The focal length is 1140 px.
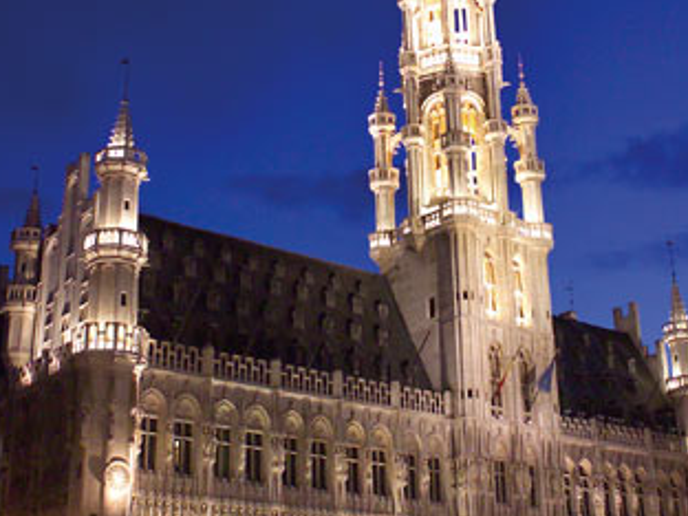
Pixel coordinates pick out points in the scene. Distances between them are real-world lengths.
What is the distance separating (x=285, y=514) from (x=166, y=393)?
23.5ft

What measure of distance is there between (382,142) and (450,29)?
24.9 feet

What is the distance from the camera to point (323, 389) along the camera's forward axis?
50.5 m

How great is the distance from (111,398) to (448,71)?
30.2 meters

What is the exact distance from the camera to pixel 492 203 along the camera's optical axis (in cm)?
6047

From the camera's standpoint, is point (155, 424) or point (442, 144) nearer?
point (155, 424)

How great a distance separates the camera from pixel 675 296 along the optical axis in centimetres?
6864

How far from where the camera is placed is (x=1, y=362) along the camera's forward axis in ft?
178

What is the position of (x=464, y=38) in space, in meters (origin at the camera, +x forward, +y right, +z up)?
(66.42, 6.93, 12.63)

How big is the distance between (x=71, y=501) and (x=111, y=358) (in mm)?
5529

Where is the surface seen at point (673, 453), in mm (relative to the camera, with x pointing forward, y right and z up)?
(63643, 18410, -10926)

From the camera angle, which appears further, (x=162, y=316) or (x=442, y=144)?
(x=442, y=144)

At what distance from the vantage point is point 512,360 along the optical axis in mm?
57432

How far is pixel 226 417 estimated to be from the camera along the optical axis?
4694 cm

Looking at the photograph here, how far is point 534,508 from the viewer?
2154 inches

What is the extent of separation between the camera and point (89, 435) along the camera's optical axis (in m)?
42.3

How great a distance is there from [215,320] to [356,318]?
8716 mm

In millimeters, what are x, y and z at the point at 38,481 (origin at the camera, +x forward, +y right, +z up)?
(45429, -12276, -9003)

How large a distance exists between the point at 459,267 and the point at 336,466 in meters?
13.1

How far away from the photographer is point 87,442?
42279 millimetres

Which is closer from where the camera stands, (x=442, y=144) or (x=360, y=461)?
(x=360, y=461)
